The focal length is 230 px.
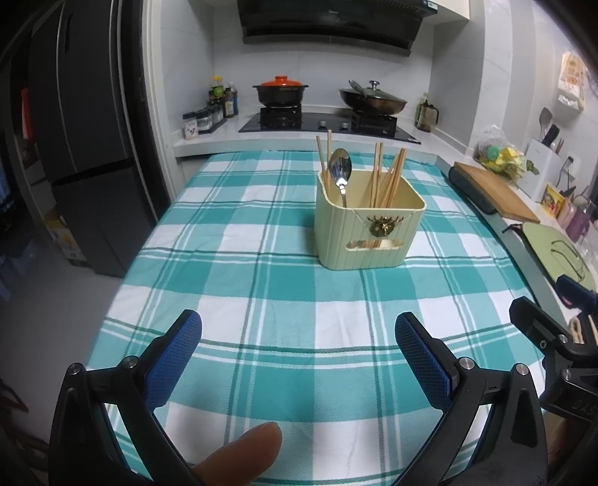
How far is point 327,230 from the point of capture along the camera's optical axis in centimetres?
33.8

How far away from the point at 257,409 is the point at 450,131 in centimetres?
132.7

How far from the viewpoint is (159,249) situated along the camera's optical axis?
40.9 cm

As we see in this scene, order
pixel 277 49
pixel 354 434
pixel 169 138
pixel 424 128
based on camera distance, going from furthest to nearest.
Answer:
pixel 424 128 → pixel 277 49 → pixel 169 138 → pixel 354 434

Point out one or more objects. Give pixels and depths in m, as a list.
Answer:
- teal-and-white checked tablecloth [231,262]: 0.391 m
- cream utensil caddy [367,233]: 0.326 m
- metal spoon [340,173]: 0.371 m

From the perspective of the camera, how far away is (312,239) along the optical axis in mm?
439

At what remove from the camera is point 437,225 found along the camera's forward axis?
1.570 feet

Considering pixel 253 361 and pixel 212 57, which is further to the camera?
pixel 212 57

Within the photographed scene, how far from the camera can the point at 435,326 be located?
0.972ft

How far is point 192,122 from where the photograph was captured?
0.741 metres

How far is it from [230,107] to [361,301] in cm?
118.1

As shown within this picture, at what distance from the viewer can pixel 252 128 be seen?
83.9cm

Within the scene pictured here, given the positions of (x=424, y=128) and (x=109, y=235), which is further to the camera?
(x=424, y=128)

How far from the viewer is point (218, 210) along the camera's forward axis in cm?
51.0

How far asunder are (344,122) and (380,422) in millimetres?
1120

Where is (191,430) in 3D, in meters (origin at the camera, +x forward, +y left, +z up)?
(0.186, 0.123, -0.215)

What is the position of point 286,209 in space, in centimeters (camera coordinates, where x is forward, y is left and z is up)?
(50.9, 2.2, 8.4)

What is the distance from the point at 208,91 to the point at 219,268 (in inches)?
42.44
